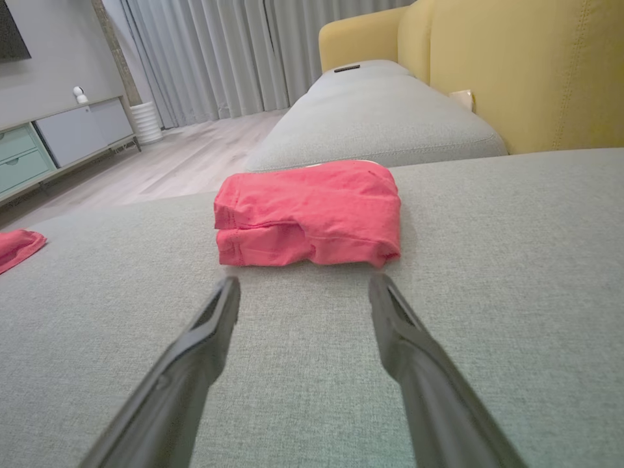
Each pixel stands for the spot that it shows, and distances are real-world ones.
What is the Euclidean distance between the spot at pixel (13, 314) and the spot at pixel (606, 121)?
roughly 0.82 m

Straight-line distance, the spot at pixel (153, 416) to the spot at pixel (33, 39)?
roughly 3.60 m

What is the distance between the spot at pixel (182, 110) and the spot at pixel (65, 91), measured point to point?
roughly 1.40 m

